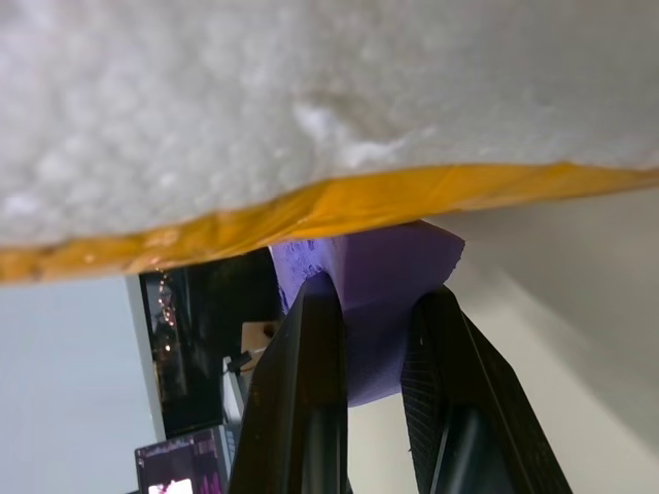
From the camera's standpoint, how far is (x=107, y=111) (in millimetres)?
43

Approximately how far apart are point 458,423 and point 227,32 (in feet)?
0.203

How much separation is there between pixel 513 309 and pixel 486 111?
0.087 metres

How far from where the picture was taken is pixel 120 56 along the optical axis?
42mm

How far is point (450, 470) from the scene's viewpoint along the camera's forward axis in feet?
0.217

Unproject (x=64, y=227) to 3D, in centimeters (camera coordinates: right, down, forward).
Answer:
(-3.3, -0.3, 5.1)

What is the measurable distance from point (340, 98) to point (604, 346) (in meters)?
0.094

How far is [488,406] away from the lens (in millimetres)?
62

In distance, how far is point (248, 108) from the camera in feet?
0.154

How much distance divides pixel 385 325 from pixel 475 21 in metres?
0.053

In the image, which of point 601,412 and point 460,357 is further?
point 601,412

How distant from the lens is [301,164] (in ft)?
0.177

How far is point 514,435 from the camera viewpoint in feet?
0.194

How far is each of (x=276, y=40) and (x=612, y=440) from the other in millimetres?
119

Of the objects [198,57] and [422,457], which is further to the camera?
[422,457]

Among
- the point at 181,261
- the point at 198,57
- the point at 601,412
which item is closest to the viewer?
the point at 198,57

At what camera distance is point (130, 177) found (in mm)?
49

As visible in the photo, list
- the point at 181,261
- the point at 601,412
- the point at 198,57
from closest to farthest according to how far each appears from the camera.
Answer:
1. the point at 198,57
2. the point at 181,261
3. the point at 601,412

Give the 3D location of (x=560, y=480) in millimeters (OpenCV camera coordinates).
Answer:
(33, 33, 56)

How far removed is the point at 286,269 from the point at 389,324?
37mm

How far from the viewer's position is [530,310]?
0.118 meters

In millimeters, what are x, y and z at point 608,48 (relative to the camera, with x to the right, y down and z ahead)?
(35, -25, 50)

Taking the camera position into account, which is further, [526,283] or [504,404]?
[526,283]
